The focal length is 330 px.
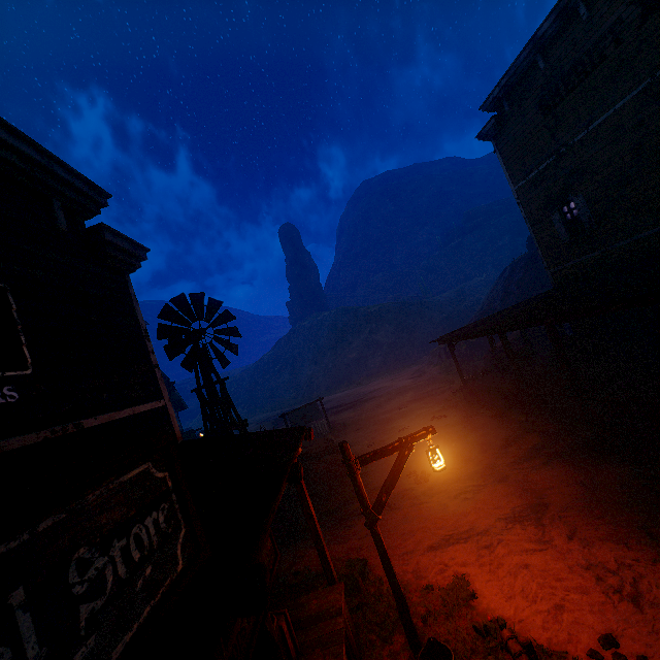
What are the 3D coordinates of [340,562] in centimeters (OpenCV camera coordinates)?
(25, 543, 771)

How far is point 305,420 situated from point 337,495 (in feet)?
36.5

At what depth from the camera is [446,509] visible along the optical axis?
28.5ft

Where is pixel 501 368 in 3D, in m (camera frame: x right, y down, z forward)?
(8.76, 1.97, 16.84)

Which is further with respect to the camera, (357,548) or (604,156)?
(604,156)

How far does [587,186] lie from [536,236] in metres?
2.90

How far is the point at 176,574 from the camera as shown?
6.07 ft

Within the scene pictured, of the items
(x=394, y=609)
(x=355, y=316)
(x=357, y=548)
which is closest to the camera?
(x=394, y=609)

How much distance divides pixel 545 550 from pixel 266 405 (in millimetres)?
57883

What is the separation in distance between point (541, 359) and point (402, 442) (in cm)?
1492

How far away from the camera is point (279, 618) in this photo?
4625 millimetres

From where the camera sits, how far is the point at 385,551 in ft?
17.3

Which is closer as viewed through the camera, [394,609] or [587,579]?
[587,579]

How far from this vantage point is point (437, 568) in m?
6.72

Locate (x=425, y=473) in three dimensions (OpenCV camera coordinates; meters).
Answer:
(3.23, 4.87, 11.16)

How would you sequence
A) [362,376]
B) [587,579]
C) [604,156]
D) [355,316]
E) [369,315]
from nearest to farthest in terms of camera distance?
[587,579] < [604,156] < [362,376] < [369,315] < [355,316]

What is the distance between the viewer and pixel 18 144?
14.0ft

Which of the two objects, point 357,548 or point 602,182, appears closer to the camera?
point 357,548

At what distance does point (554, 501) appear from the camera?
294 inches

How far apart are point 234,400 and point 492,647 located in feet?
228

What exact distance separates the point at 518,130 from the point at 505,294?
2205cm

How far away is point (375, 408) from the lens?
24.6 meters

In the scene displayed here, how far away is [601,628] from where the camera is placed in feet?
14.9
